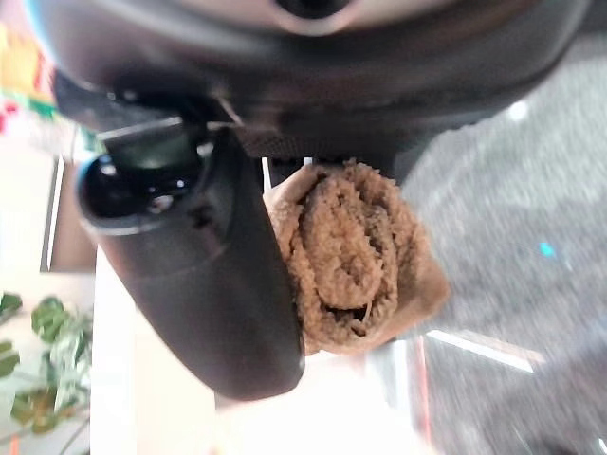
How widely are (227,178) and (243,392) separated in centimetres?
6.9

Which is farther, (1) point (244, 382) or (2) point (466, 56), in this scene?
(1) point (244, 382)

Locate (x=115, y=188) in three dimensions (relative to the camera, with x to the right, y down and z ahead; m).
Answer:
(-0.042, -0.010, 0.064)

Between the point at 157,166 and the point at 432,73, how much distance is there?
0.058 m

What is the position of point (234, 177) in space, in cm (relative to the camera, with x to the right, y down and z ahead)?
(-1.6, -1.4, 6.9)

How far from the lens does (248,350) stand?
0.086m

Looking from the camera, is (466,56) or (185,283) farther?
(185,283)

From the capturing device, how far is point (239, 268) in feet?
0.244

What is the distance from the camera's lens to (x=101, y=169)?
0.066 m

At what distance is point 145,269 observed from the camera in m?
0.066

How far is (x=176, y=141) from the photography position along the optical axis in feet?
0.200

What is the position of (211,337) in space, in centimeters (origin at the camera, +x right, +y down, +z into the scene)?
(-2.6, 3.0, 8.2)

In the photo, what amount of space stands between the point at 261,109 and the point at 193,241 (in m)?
0.032

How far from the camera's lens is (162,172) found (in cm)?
6.4

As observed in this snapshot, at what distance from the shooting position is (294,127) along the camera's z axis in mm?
67

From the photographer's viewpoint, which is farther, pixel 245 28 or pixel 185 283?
pixel 185 283

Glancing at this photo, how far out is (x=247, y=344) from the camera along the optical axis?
0.281 ft

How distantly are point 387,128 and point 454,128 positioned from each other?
1.5cm

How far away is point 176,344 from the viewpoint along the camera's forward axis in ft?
0.276

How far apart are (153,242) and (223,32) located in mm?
42
